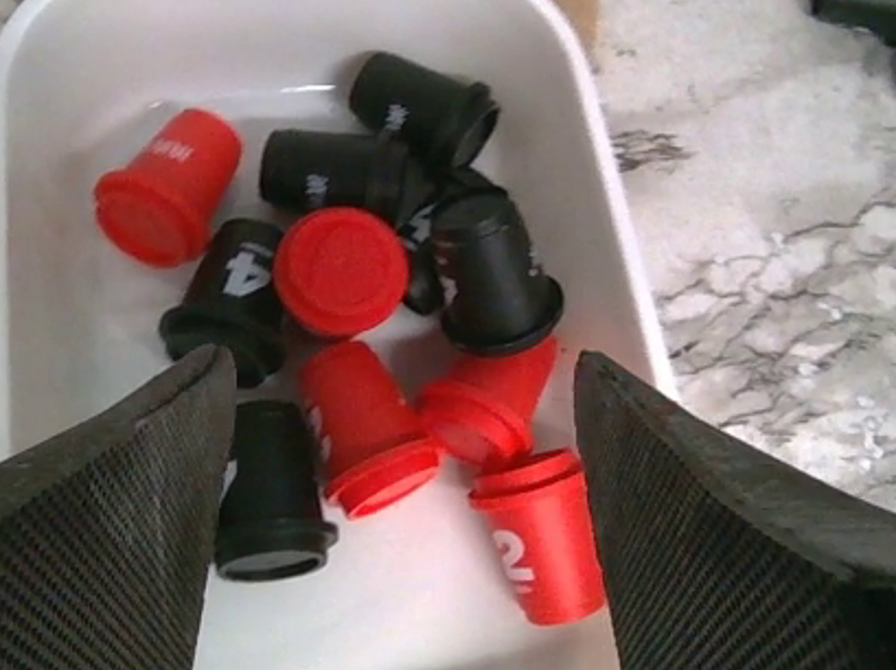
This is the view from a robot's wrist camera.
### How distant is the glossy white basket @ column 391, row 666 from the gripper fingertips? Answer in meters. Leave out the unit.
0.133

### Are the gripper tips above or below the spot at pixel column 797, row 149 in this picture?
below

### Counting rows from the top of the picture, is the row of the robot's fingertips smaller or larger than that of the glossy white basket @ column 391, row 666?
smaller

